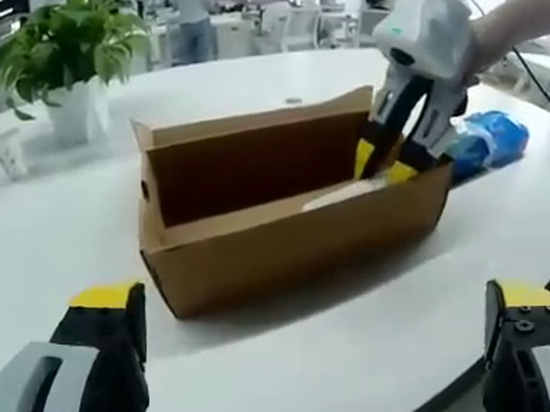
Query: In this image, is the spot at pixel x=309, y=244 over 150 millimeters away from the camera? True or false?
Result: true
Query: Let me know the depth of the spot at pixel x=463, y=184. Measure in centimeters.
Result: roughly 37.5 centimeters
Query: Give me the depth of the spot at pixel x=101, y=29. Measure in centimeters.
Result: roughly 44.0 centimeters
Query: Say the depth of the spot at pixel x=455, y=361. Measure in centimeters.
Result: roughly 19.3 centimeters
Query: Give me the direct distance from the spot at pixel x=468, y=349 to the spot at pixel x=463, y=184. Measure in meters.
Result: roughly 0.259 meters
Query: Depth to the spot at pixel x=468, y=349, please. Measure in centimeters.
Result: roughly 19.7 centimeters
